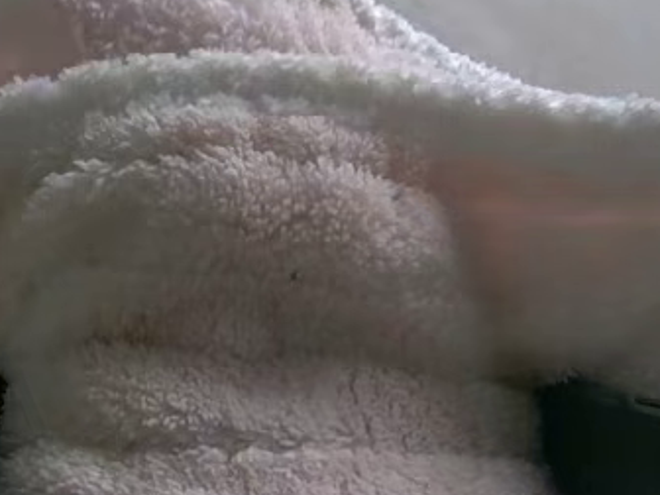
Operator: how far away is the surface at (246, 346) from the camera in this shot
Report lengths in inches.
Robot: 2.9
Operator: What's the distance from my viewpoint to the surface at (8, 217)? Report lengths in inches.
Robot: 3.0
Operator: Please tell me the depth of the surface at (266, 380) as seen from the camera. Report lengths in inches.
Robot: 2.8
